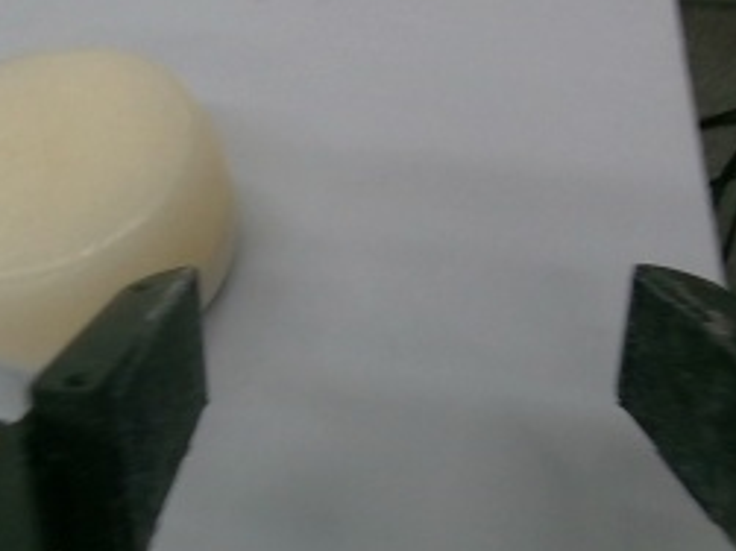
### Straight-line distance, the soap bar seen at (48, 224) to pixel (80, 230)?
about 0.6 cm

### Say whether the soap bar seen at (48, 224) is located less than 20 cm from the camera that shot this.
yep

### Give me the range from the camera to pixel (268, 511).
about 11.3 cm

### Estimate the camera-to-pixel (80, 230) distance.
about 10.7 cm

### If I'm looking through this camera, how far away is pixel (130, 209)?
about 10.9 cm

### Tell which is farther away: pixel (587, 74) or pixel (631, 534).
pixel (587, 74)

